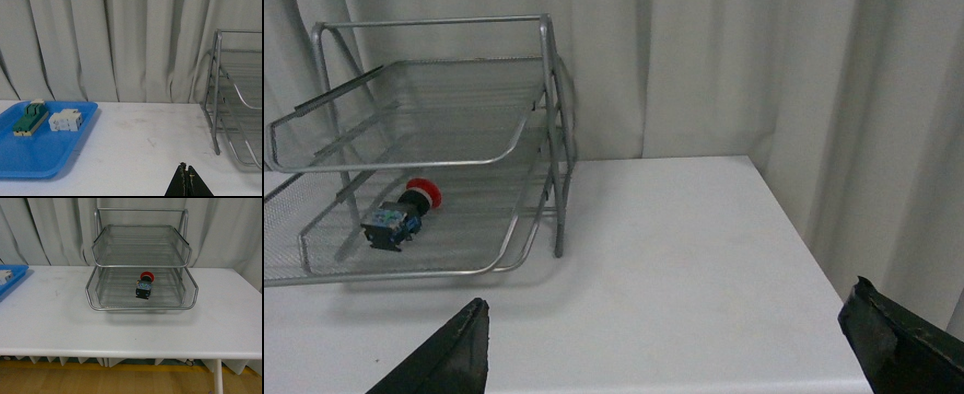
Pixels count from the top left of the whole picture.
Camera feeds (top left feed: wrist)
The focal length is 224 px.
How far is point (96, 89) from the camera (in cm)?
70.7
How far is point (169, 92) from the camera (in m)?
0.721
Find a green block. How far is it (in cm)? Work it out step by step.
Position in the image: (31, 118)
Endpoints: (16, 136), (43, 103)
Size in the image = √((43 − 16)² + (136 − 103)²) = 43 px
Real size ≈ 11.8 cm
Depth = focal length × real size / size in the image = 224 × 11.8 / 43 = 61.5 cm
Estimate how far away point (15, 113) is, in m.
0.650
